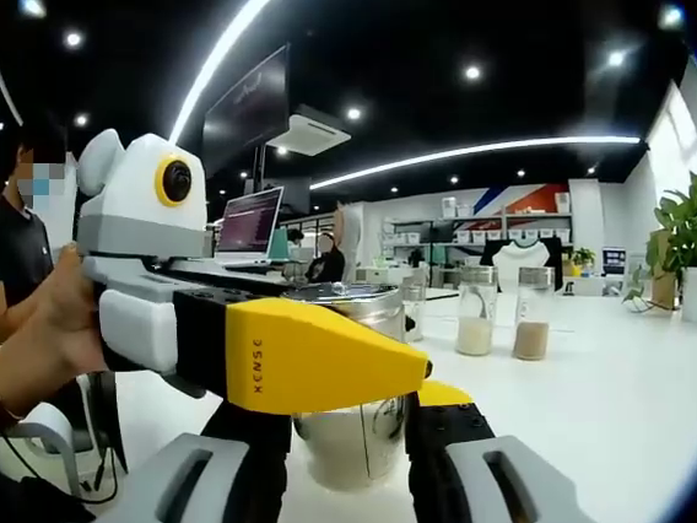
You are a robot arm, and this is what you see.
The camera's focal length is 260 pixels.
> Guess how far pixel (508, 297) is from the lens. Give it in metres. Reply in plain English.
Pixel (508, 297) sits about 0.82 m away.
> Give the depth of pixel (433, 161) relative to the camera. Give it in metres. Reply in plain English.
4.67 m from the camera.
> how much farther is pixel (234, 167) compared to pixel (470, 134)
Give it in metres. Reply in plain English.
Around 0.99 m deeper.
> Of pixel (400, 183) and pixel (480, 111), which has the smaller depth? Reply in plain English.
Pixel (480, 111), it seems.
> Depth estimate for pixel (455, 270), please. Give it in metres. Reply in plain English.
4.78 m from the camera.
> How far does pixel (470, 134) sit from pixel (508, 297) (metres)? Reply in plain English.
The distance is about 3.60 m.
